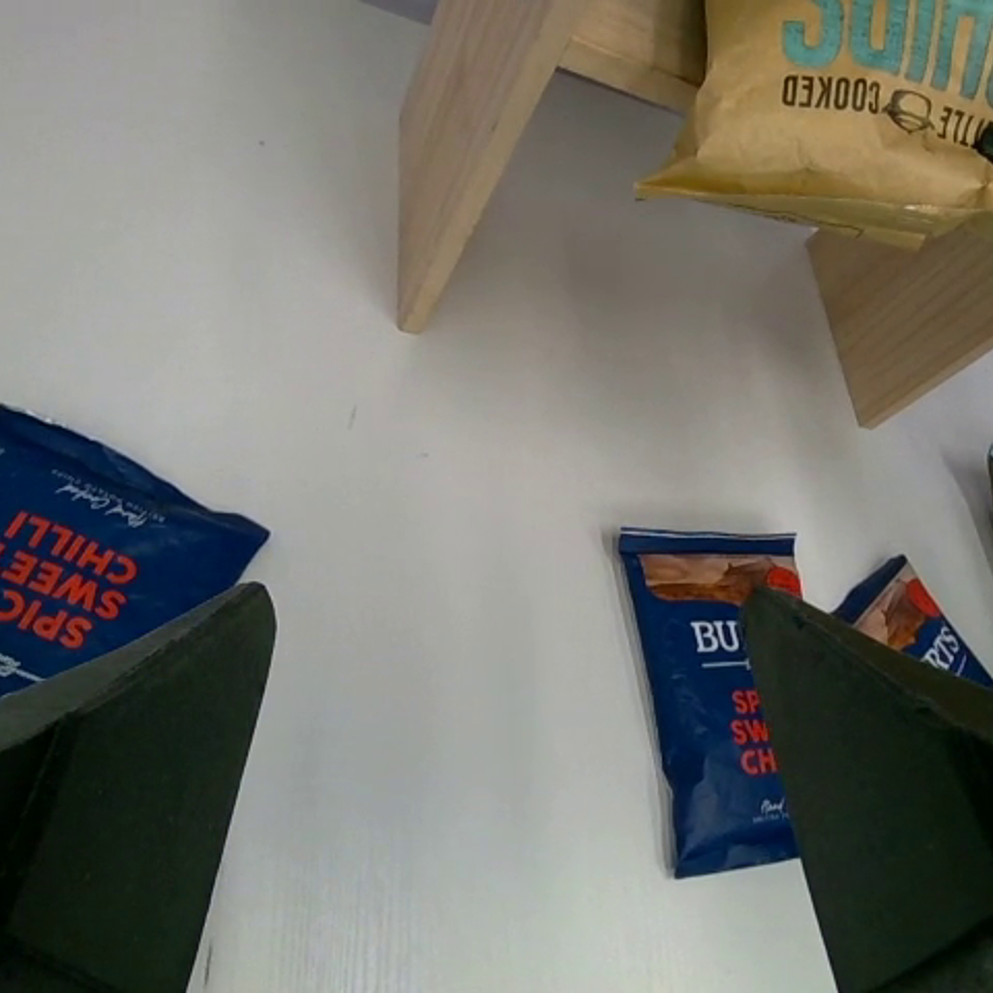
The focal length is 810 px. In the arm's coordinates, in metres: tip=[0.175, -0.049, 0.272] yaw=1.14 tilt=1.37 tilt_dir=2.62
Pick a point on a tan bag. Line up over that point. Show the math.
Tan bag: pixel (915, 94)
Going straight down, the gripper lands at: (288, 799)
Error right in the image: about 0.164 m
Error up in the image: about 0.236 m
Image right, in the arm's axes = (cos(yaw), sin(yaw)) = (cos(1.14), sin(1.14)) = (0.418, 0.909)
Image up, in the arm's axes = (-sin(yaw), cos(yaw)) = (-0.909, 0.418)
Move = error right * image right + error up * image up = 0.164 * (0.418, 0.909) + 0.236 * (-0.909, 0.418) = (-0.146, 0.248) m
Target = tip + move = (0.175, -0.049) + (-0.146, 0.248) = (0.029, 0.199) m
Length of the move = sqrt((-0.146)^2 + 0.248^2) = 0.288 m
Already lined up (within 0.02 m)? 0.288 >= 0.02, so no
